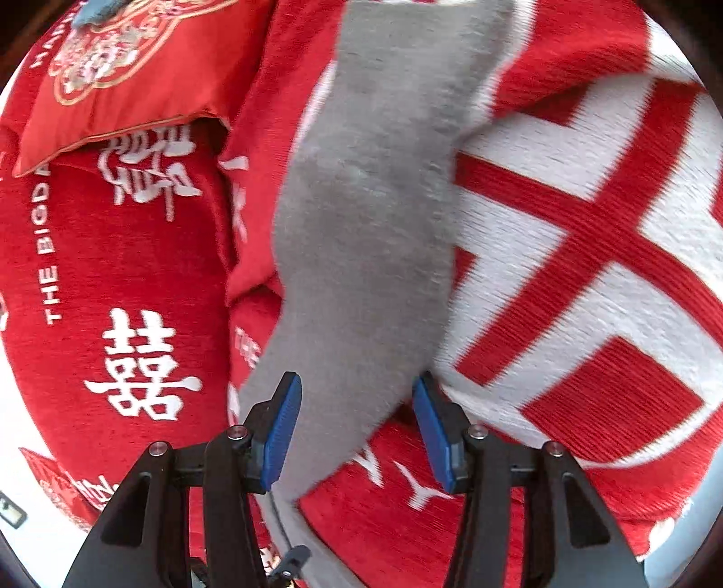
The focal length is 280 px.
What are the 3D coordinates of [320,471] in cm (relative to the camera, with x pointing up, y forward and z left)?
(-12.3, 18.2, 2.6)

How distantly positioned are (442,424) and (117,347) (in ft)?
1.38

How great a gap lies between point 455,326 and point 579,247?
0.05 metres

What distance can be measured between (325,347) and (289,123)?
5.61 inches

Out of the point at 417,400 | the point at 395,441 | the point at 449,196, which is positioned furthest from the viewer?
the point at 395,441

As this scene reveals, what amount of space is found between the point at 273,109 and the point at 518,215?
186 mm

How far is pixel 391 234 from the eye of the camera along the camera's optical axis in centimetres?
9.6

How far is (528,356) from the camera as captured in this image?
71mm

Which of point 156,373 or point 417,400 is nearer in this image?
point 417,400

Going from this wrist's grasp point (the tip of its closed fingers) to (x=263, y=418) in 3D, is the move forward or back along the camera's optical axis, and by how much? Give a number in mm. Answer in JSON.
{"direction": "back", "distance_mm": 44}

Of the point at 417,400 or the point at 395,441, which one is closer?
the point at 417,400

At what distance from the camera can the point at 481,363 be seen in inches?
3.36

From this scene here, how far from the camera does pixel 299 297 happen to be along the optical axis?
161 millimetres

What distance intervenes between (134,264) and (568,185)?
410mm

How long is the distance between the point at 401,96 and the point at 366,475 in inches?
7.17

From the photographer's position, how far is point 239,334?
0.35 metres

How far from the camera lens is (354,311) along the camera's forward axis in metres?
0.13

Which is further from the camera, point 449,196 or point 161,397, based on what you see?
point 161,397

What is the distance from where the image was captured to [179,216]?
11.35 inches

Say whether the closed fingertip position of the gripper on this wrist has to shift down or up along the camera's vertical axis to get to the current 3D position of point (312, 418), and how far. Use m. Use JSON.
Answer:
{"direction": "down", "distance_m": 0.037}

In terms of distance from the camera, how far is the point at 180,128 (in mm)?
216

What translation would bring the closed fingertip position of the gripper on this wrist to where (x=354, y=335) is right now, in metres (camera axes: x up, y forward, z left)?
(0.023, 0.000, 0.001)

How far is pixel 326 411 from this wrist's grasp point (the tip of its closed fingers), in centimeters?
4.5

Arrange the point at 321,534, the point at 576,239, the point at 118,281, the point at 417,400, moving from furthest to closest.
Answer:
the point at 118,281 → the point at 321,534 → the point at 417,400 → the point at 576,239

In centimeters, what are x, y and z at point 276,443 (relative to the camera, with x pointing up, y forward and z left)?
(-4.4, 8.0, 2.5)

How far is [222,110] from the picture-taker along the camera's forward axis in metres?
0.18

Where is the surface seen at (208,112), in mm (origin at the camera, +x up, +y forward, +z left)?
(173, 179, 131)
